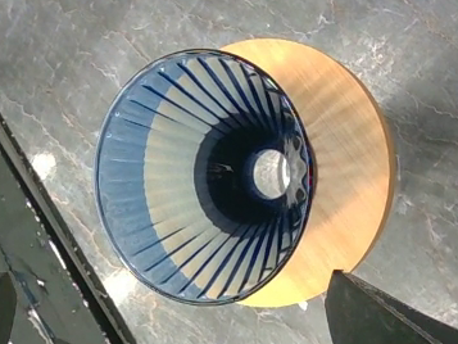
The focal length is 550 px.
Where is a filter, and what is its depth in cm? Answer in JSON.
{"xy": [203, 161], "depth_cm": 26.3}
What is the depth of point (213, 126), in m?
0.252
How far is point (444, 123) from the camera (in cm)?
33.4
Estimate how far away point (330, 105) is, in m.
0.227
